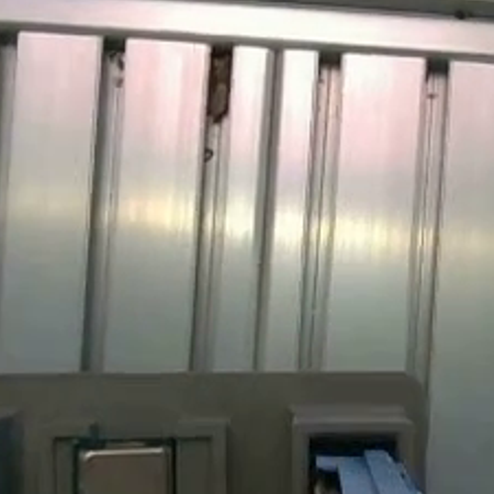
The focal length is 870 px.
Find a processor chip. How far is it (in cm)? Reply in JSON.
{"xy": [128, 490], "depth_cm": 30.3}
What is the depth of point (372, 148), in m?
0.32
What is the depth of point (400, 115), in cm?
32.2
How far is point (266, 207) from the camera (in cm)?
32.2
